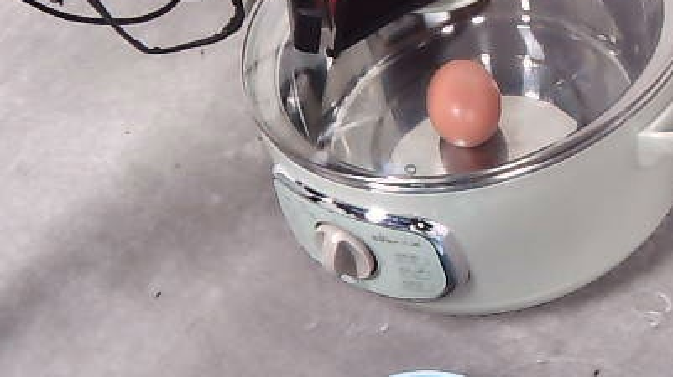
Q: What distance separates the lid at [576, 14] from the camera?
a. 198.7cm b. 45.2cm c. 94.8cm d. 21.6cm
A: b. 45.2cm
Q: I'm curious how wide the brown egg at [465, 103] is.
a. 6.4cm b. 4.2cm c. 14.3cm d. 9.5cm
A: b. 4.2cm
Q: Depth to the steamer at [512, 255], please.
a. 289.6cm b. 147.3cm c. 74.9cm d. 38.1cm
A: d. 38.1cm
